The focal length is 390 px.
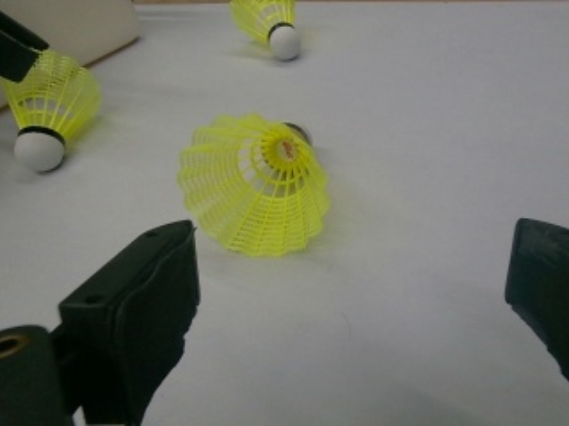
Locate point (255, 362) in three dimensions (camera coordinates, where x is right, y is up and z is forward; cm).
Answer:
(-1.0, -5.4, 14.0)

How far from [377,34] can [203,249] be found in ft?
0.893

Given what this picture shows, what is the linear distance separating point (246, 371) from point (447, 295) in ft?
0.259

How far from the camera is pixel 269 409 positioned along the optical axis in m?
0.127

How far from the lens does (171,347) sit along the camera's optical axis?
0.256 ft

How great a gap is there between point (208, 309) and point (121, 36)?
393 millimetres

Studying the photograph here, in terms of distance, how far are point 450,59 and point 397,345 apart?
24.0cm

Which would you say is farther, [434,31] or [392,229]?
[434,31]

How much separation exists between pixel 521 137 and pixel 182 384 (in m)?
0.203

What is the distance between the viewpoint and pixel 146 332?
0.069 metres

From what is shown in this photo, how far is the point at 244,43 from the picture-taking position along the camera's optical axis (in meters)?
0.395

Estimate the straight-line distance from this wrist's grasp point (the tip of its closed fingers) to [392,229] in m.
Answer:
0.068

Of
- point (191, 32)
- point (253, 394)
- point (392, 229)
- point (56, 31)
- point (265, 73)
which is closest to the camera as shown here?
point (253, 394)

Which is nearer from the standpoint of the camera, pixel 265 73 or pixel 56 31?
pixel 265 73

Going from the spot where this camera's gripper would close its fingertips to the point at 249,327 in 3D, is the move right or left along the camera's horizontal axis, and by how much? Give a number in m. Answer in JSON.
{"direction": "left", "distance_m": 0.032}

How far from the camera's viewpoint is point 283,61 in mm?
343

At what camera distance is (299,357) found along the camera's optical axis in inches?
5.40

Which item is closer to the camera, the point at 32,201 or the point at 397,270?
the point at 397,270

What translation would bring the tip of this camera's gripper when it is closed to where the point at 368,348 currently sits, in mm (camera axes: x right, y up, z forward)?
(11, -41, 22)

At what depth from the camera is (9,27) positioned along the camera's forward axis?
0.801 ft

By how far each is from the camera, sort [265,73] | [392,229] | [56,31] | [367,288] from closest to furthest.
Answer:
[367,288], [392,229], [265,73], [56,31]

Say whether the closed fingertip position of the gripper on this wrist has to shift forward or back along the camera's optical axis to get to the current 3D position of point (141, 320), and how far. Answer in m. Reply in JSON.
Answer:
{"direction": "back", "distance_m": 0.043}

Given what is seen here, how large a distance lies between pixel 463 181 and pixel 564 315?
0.123 meters

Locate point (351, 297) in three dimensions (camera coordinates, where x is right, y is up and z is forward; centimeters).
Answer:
(2.6, -3.3, 15.1)

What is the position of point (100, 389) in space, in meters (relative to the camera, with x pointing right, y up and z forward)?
(-0.029, -0.028, 0.063)

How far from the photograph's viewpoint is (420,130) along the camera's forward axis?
224 mm

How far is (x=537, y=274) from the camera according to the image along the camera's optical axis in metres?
0.079
